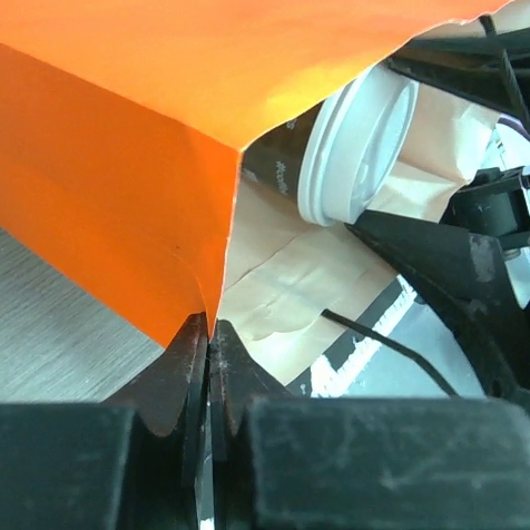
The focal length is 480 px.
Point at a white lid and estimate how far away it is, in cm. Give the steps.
Location: (363, 118)
Opposite edges: (323, 224), (384, 68)
Size in the image = sqrt((384 - 323)^2 + (224 - 68)^2) = 168 px
Real size: about 7.3 cm
Distance from the camera = focal length * real size / size in the image = 480 * 7.3 / 168 = 20.9 cm
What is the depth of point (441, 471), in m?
0.031
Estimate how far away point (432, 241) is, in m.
0.233
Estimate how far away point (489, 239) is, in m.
0.237
